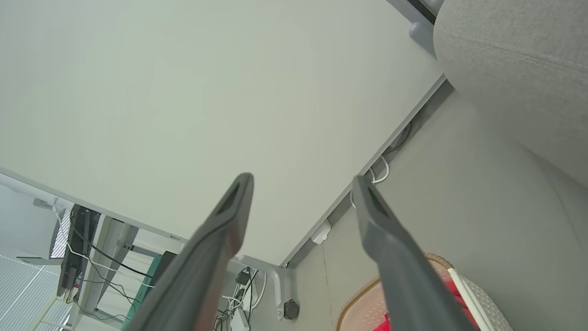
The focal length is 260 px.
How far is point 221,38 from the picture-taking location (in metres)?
0.614

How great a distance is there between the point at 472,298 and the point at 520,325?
0.170 m

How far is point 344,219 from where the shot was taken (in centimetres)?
92.5

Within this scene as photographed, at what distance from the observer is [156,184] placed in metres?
0.807

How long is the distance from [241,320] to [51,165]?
1.035 m

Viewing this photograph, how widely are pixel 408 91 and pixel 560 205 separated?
44.1 cm

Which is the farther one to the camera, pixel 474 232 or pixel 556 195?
pixel 474 232

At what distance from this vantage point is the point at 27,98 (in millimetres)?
646

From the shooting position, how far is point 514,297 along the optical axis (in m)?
0.391

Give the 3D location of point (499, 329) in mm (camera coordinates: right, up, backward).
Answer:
(269, -214, -302)

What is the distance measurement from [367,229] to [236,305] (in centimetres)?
156.6

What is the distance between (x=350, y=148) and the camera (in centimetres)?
78.5

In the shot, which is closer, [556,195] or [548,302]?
[548,302]

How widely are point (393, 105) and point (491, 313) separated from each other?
21.82 inches

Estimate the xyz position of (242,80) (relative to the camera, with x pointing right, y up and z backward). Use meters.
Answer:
(-0.135, 0.221, -0.665)

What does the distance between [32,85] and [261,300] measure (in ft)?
3.833

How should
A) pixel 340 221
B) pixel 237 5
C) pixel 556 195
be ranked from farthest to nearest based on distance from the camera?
pixel 340 221 > pixel 237 5 > pixel 556 195

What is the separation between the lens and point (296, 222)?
0.925m

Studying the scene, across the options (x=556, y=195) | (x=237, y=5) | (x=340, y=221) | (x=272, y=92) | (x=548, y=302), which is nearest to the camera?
(x=548, y=302)

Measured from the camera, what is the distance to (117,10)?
1.865 feet

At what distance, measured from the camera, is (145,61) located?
2.059 feet

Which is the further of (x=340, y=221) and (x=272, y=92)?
(x=340, y=221)

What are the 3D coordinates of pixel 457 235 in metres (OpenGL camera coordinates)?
(0.356, -0.152, -0.529)
